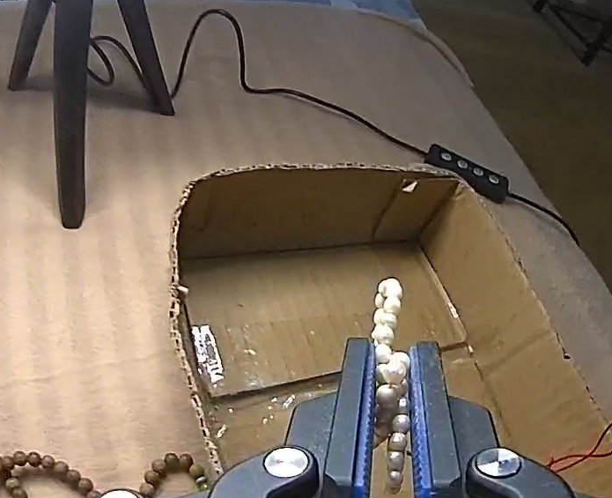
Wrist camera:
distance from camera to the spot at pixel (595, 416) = 23.0 cm.
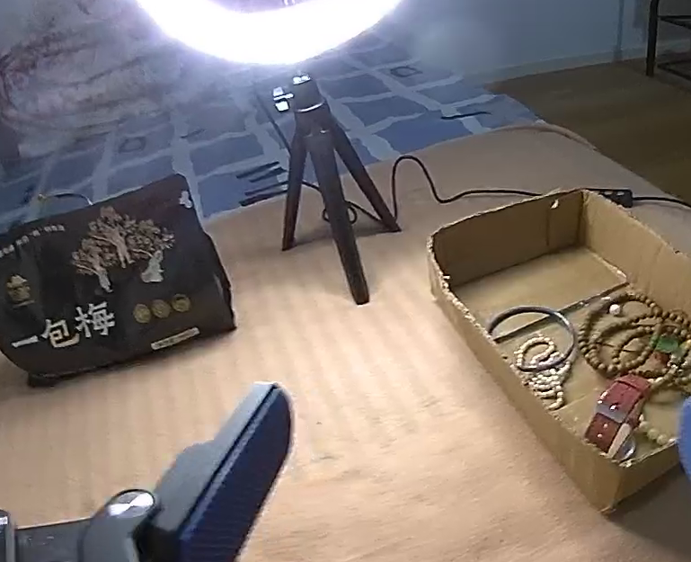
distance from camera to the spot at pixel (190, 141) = 95.4 cm.
